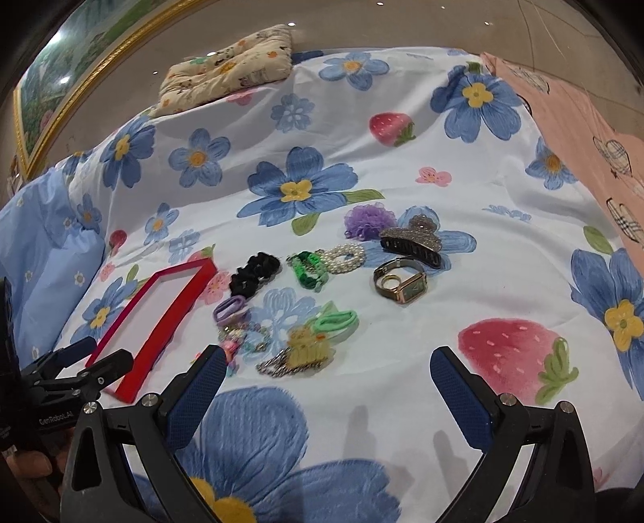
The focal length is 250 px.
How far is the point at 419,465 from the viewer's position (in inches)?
4.88

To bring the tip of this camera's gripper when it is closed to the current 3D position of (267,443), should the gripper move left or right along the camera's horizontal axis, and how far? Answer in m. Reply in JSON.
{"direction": "left", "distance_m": 0.048}

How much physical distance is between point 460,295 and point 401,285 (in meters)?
0.066

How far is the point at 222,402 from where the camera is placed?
18.5 centimetres

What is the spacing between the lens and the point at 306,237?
0.412m

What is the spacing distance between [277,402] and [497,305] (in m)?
0.230

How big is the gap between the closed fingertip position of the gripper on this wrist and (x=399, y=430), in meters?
0.093

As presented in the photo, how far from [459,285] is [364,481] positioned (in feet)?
0.706

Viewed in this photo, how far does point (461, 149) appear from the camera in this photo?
0.450m

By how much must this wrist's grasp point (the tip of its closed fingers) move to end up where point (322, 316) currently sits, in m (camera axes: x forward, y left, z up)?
(0.120, 0.006, -0.004)

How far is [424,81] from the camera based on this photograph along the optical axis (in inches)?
17.84

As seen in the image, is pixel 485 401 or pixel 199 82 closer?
pixel 485 401

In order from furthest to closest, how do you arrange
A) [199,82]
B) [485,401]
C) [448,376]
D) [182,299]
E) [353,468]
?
[199,82], [182,299], [353,468], [448,376], [485,401]

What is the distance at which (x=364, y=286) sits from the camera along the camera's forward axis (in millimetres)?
287

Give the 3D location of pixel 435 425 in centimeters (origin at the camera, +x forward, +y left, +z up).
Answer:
(14.3, -7.8, -10.8)

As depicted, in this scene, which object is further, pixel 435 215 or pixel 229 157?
pixel 229 157

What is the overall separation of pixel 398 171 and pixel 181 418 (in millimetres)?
566

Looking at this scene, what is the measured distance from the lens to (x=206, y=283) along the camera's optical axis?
1.284 ft

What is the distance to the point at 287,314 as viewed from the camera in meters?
0.286

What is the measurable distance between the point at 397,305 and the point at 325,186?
1.235 feet

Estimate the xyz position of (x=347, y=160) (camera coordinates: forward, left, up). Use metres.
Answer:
(0.559, -0.048, 0.282)

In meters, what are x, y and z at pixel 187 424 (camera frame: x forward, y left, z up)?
(0.067, 0.051, -0.054)

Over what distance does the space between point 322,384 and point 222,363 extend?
4.36 inches

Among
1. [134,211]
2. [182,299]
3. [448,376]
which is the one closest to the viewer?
[448,376]

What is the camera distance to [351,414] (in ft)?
0.546

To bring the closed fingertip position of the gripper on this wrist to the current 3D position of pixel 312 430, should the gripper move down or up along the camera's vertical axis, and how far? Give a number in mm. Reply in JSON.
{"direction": "down", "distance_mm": 80}

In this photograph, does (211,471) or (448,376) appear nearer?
(448,376)
